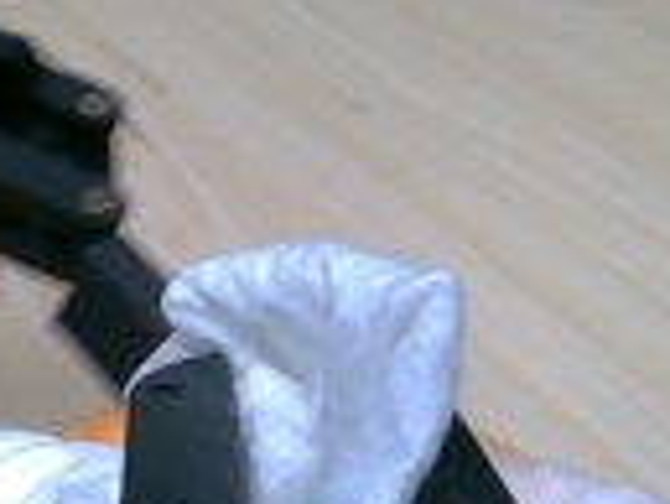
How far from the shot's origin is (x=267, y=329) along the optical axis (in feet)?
0.321

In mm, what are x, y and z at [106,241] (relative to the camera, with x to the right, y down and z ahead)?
(-38, -2, 183)

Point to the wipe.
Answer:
(340, 449)

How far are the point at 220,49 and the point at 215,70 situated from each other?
0.018 meters

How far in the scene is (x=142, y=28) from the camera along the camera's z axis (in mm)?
503

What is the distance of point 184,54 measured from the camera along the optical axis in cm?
48.3

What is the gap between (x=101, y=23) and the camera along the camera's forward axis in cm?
50.6

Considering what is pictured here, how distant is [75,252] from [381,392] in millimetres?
105

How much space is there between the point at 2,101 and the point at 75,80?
0.014 meters

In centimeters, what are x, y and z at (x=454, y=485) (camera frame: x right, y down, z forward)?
(0.9, 1.7, 8.4)

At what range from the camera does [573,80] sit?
18.62 inches

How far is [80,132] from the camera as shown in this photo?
0.197 meters

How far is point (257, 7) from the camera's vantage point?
522 millimetres

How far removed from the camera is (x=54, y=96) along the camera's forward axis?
19.7cm

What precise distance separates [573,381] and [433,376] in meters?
0.248
